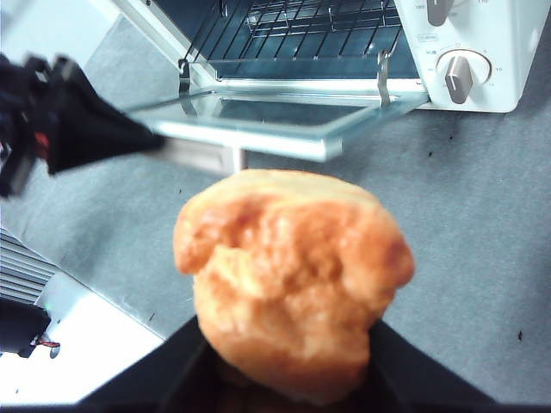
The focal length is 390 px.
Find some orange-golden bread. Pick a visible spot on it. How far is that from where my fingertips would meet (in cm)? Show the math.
Where the fingertips would meet: pixel (285, 298), depth ~ 12.3 cm
Orange-golden bread: pixel (293, 275), depth ~ 7.3 cm
Forward = object depth - fingertip depth = 7.3 - 12.3 = -5.0 cm
Right of the fingertips ~ 0.1 cm
Down from the fingertips ~ -1.6 cm
Total distance = sqrt(forward**2 + right**2 + down**2) = sqrt((-5.0)**2 + 0.1**2 + (-1.6)**2) = 5.3 cm
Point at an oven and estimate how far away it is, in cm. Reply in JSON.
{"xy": [491, 35], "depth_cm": 24.5}
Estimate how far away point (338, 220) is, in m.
0.077
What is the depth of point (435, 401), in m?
0.066
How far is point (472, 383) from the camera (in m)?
0.263
